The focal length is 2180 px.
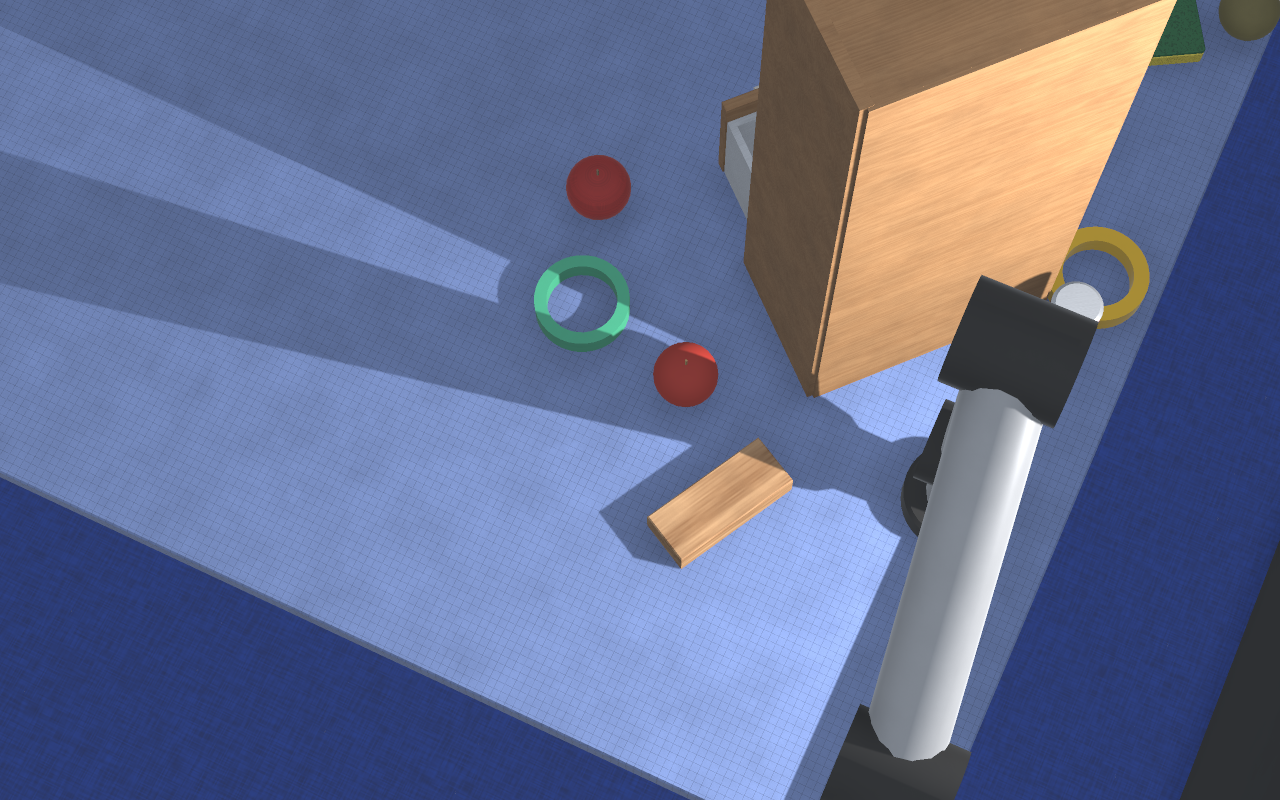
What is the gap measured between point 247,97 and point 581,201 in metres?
0.41

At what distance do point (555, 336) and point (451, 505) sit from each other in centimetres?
21.0

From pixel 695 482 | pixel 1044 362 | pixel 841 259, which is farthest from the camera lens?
pixel 695 482

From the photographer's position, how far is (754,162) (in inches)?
83.57

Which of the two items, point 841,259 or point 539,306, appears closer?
point 841,259

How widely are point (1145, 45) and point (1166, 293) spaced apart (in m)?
1.54

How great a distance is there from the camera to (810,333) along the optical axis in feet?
7.13

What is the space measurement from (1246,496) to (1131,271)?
954 millimetres

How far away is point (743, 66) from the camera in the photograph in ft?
8.01

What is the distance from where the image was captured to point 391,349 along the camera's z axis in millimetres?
2331

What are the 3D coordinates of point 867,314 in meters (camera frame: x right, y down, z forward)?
(0.222, -0.083, 2.131)

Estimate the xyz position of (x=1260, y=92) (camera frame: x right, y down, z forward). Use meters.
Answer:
(0.966, -0.479, 3.401)

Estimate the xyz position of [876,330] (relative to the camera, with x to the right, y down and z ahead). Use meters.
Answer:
(0.237, -0.070, 2.187)

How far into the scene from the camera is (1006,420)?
1.56 metres

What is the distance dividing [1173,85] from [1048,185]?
1.641 ft

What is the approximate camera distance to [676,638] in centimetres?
222.1

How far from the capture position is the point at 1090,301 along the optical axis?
2198 mm

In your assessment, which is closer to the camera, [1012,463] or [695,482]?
[1012,463]

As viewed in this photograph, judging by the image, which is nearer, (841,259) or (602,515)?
(841,259)

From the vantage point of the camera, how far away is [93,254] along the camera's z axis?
7.781 ft

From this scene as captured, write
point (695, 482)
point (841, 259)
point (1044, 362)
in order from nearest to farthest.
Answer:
point (1044, 362) → point (841, 259) → point (695, 482)

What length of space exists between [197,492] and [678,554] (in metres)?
0.51

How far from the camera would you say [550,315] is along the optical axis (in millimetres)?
2317
